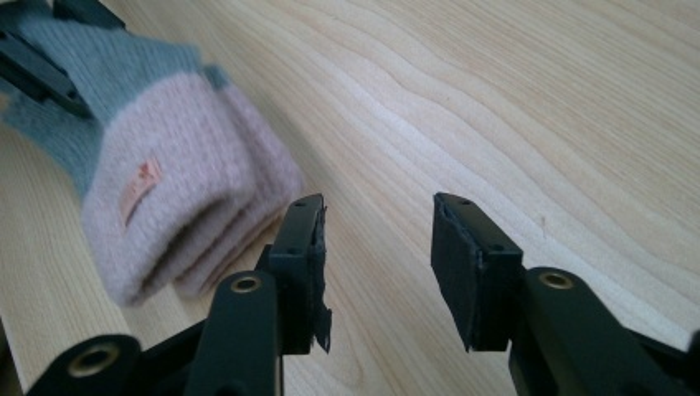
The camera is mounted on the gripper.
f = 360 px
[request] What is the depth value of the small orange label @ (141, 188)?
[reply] approx. 12.5cm
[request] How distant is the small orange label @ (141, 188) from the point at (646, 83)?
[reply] approx. 23.1cm
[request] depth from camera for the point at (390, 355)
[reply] approx. 14.2cm
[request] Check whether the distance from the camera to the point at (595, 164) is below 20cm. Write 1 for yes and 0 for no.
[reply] 1
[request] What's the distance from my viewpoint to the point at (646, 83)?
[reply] approx. 17.5cm
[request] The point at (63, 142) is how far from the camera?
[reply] approx. 16.3cm
